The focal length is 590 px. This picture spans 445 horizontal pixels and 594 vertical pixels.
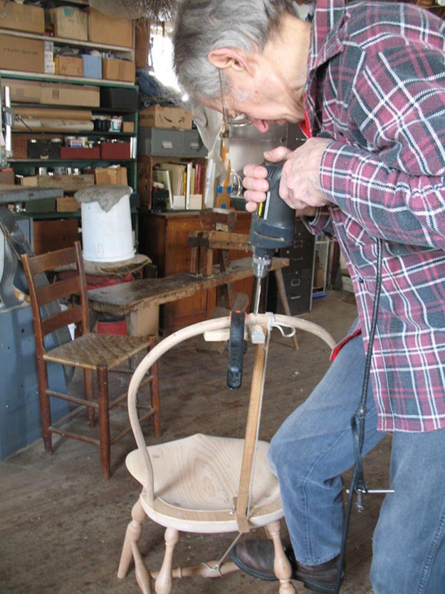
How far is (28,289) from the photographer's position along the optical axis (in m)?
2.46

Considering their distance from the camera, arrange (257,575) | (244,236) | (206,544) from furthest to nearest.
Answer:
(244,236) → (206,544) → (257,575)

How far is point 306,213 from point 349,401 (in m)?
0.41

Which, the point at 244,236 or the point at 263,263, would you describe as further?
the point at 244,236

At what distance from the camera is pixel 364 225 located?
0.91m

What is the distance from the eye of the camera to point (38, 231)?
3.57 meters

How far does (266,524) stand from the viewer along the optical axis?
1340 millimetres

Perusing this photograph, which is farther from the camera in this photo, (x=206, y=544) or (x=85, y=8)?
(x=85, y=8)

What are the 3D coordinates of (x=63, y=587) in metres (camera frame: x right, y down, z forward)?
(-0.45, 0.82, 1.67)

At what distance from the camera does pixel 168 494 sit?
1.34 m

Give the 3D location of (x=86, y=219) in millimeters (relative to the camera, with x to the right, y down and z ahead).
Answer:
(-746, -423, 3221)

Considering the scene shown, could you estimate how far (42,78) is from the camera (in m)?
3.59

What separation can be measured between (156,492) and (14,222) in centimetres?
145

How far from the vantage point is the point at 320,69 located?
94cm

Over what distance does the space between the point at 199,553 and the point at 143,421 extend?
0.91 meters

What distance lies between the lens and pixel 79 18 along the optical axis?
363 centimetres

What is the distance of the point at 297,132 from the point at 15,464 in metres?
2.97

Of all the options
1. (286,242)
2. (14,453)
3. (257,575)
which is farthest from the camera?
(14,453)

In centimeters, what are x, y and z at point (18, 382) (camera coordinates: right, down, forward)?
(-81, 34, 235)

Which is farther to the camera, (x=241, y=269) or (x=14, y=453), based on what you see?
(x=241, y=269)

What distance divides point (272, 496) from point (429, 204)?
32.7 inches

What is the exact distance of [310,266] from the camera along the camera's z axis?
14.5 feet

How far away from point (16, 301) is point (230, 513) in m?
1.43
